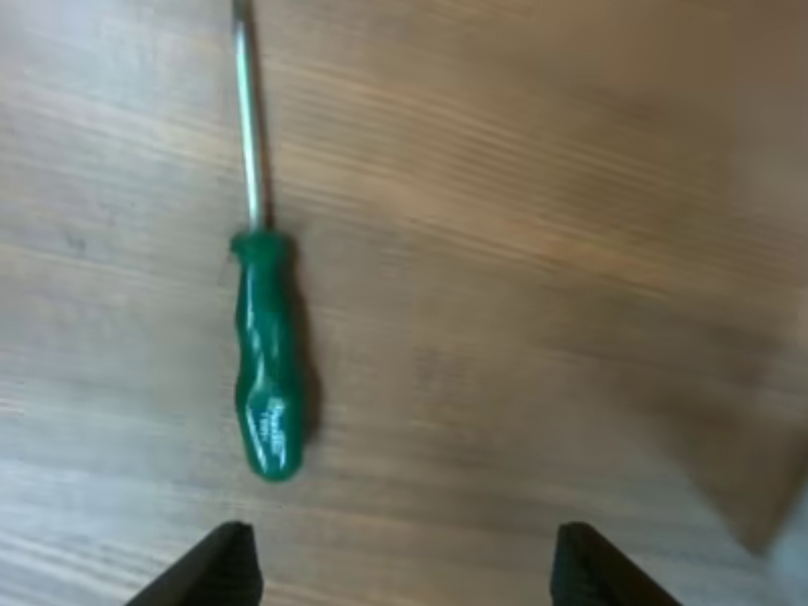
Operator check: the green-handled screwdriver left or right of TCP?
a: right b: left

b: left

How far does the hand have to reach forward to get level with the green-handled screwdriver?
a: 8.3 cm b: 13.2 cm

a: 8.3 cm

